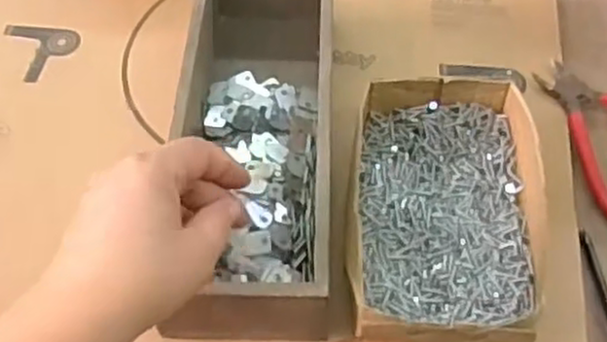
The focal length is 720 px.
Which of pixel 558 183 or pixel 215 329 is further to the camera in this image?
pixel 558 183

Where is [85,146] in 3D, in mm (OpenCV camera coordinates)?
(-159, -18, 525)

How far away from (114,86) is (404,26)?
23.6cm

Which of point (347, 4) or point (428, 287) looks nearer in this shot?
point (428, 287)

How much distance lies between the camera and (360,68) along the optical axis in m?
0.560

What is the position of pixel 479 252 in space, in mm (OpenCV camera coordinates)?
(104, 48, 430)

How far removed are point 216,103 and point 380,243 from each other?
0.166 metres

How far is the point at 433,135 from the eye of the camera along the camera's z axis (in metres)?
0.497

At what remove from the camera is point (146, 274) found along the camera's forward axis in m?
0.291

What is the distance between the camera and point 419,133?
1.639 feet

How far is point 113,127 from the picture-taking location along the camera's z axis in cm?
53.3

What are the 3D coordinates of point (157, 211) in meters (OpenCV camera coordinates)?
(-0.061, 0.017, 0.299)

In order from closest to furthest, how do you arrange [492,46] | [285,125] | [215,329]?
[215,329]
[285,125]
[492,46]

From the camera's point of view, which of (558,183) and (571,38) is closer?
(558,183)

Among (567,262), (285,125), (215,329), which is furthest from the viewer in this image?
(285,125)

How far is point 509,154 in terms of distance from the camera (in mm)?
476

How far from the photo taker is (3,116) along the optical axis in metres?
0.535

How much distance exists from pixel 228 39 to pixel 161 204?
0.295 meters

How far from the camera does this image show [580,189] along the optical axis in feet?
1.640

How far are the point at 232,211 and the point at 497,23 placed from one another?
1.097 ft

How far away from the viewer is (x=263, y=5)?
573 millimetres

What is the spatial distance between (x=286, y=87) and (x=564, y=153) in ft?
0.664

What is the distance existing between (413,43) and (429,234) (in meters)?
0.192
